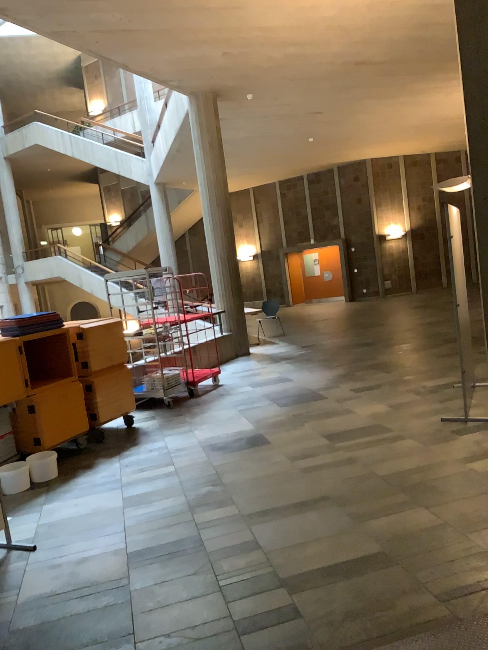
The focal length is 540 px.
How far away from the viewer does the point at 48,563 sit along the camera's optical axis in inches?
128

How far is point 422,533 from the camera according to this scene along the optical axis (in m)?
3.03

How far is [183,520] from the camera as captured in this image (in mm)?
3582

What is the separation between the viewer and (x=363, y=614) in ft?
8.02

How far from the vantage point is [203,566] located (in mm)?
3006

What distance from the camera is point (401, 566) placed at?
2.75 m

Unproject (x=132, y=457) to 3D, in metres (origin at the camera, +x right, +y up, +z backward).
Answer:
(-1.03, -1.22, -4.94)

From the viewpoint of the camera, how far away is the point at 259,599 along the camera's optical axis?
2.66 m

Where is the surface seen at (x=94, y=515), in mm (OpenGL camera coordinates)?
(-1069, -1364, -3848)

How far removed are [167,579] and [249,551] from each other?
48 centimetres

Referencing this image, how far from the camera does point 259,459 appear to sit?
4484 millimetres

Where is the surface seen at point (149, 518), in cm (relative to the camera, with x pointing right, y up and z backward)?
(-65, -132, -369)

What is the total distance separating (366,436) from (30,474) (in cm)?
283

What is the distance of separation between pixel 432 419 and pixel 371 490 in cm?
147

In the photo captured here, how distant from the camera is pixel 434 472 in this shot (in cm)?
380
